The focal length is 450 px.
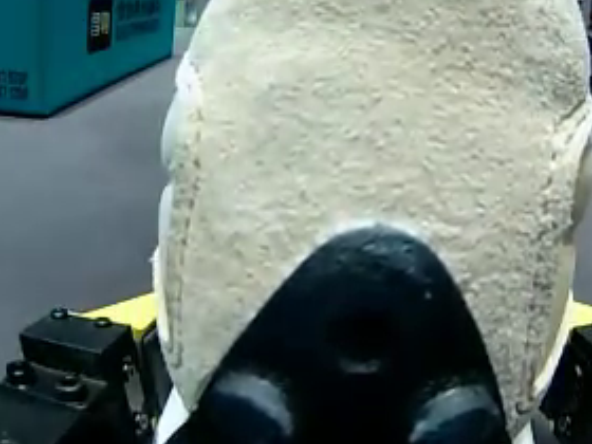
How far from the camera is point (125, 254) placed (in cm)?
18.2

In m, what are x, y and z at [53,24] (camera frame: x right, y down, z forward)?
(-0.212, -0.150, 0.311)

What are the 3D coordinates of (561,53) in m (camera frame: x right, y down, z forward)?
(0.034, -0.021, 0.047)

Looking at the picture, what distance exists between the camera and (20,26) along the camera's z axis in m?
0.29

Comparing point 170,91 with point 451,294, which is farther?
point 170,91

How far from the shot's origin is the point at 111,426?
0.07 m

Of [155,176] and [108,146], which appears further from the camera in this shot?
[108,146]

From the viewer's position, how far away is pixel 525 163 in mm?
50

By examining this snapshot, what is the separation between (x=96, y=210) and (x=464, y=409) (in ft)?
0.67

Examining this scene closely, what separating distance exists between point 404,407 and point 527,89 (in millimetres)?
42

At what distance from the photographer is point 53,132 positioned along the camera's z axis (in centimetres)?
30.8

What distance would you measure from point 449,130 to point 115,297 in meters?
0.14

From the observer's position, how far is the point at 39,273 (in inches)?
6.33

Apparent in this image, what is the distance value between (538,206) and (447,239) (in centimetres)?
1.3

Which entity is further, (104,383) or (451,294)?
(104,383)

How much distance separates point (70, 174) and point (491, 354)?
0.833ft

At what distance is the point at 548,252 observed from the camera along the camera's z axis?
51 mm

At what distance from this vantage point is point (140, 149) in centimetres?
29.0

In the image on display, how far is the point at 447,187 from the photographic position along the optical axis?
0.05 m

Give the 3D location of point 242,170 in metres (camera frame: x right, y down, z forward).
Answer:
(-0.007, -0.006, 0.056)

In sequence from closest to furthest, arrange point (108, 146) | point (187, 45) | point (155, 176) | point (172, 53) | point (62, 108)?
point (155, 176) < point (108, 146) < point (62, 108) < point (172, 53) < point (187, 45)

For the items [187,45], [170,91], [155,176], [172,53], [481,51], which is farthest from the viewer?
[187,45]

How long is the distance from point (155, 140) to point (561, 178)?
29.5cm
